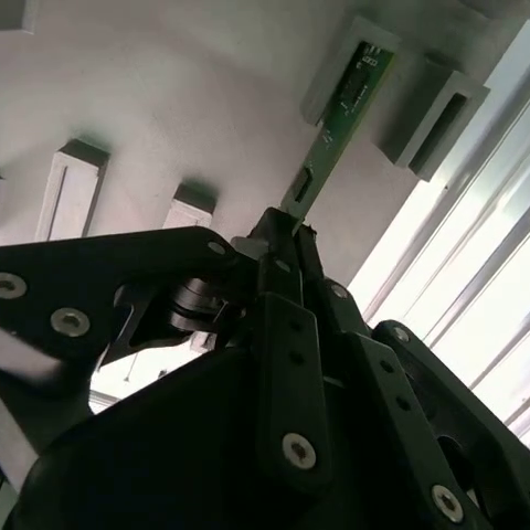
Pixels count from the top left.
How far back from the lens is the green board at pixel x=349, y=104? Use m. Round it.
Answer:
Approximately 0.14 m.
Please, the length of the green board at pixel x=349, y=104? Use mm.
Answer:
Looks like 60 mm.
